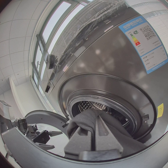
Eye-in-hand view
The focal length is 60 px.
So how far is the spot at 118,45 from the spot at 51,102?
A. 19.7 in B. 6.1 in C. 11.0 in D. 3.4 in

A

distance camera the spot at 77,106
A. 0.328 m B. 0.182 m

A

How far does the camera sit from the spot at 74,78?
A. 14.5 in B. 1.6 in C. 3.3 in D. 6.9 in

D

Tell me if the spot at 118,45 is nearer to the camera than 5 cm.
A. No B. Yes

A

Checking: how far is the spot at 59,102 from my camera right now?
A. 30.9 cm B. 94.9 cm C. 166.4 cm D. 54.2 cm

A

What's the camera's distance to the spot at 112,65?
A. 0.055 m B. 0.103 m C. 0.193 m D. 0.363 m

B

